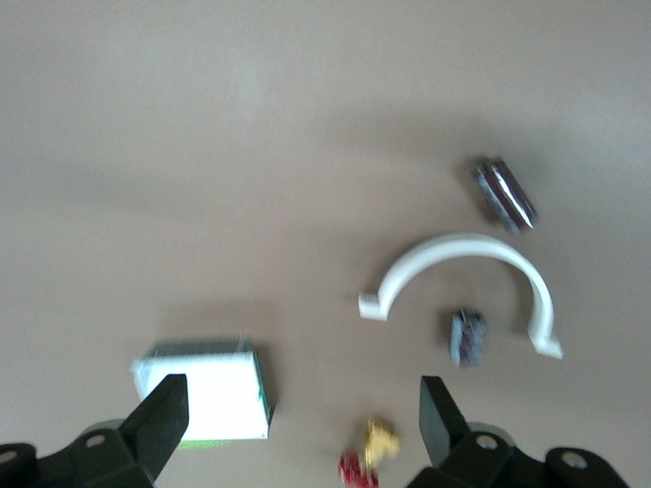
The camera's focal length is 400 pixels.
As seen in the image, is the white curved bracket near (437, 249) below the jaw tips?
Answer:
No.
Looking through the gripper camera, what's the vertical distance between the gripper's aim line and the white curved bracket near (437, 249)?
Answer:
44 millimetres up.
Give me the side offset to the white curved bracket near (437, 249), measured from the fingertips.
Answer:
109 millimetres to the right.
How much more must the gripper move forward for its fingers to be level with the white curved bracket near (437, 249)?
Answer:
198 millimetres.
